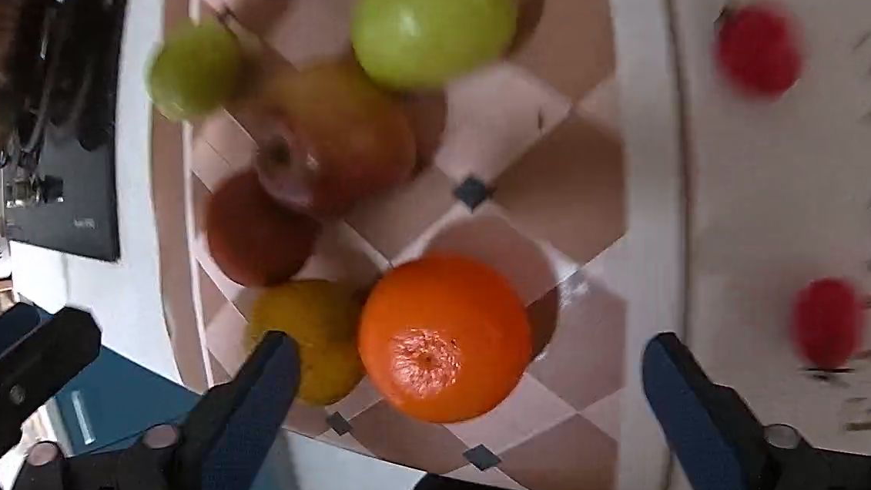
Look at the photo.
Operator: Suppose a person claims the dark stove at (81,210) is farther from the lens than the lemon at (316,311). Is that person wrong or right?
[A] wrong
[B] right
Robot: B
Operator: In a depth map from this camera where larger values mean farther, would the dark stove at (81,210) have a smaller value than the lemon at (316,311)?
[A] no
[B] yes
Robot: A
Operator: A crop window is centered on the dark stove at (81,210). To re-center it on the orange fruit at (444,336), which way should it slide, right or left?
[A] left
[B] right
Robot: B
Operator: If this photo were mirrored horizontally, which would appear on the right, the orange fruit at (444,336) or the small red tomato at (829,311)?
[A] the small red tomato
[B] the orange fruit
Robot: B
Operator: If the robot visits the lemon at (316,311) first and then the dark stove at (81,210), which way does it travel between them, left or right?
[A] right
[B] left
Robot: B
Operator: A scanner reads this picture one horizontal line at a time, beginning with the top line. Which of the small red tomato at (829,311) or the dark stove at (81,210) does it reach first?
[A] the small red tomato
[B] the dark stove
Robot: B
